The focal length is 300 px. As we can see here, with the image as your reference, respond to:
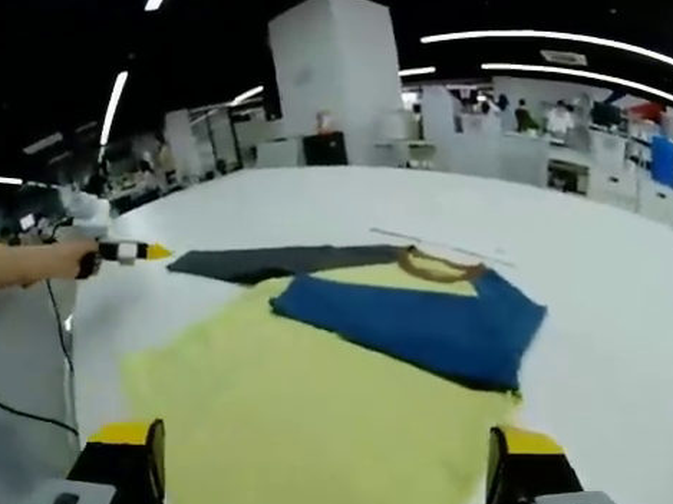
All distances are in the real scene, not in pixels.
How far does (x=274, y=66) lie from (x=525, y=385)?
381.1 centimetres

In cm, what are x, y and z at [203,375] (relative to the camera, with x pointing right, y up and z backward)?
(-13.7, -12.5, -27.2)

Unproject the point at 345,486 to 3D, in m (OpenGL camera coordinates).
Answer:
(0.008, -0.155, -0.160)

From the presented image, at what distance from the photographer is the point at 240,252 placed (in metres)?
0.570

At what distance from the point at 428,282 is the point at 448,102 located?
7.826 ft

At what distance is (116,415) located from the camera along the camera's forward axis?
219 mm

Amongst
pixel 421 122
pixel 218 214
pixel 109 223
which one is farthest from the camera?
pixel 421 122

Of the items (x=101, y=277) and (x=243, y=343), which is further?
(x=101, y=277)

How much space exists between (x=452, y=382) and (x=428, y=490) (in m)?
0.103

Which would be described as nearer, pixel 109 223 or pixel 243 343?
pixel 243 343

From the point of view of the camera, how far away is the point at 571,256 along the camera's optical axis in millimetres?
408

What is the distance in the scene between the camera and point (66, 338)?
0.359m

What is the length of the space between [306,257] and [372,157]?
2.765 meters

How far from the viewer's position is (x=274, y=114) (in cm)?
342.0

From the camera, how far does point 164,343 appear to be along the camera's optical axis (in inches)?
12.85

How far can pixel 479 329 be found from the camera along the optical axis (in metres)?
0.285

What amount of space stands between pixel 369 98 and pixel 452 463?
329.0cm

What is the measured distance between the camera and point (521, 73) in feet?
15.415

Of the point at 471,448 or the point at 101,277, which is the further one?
the point at 101,277

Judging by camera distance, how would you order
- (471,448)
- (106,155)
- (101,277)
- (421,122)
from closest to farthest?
(471,448)
(101,277)
(421,122)
(106,155)

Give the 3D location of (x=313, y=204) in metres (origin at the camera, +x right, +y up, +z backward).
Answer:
(-0.061, 0.129, -0.821)

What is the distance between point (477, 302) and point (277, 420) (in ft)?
0.835

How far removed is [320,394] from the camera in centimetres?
24.2
